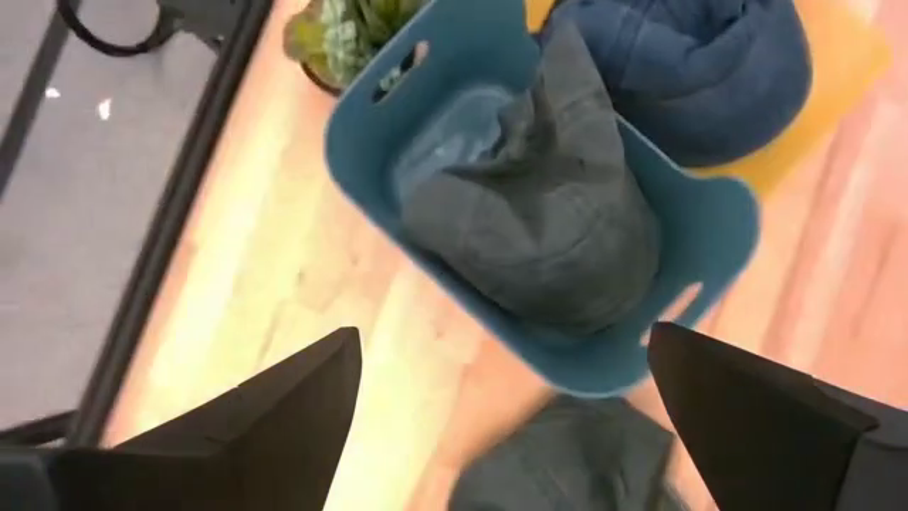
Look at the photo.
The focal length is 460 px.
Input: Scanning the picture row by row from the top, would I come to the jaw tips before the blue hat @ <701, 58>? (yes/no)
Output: no
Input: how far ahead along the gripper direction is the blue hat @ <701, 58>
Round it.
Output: 25 centimeters
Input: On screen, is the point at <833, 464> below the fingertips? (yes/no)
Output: yes
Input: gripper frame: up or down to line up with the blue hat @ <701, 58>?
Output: up
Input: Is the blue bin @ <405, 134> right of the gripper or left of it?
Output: left
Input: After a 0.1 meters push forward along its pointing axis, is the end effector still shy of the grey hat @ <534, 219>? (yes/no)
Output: yes
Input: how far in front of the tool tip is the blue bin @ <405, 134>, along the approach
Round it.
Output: 34 centimeters
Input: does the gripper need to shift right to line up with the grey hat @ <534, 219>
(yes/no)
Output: yes
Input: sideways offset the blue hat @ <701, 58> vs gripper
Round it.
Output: 16 centimeters to the right
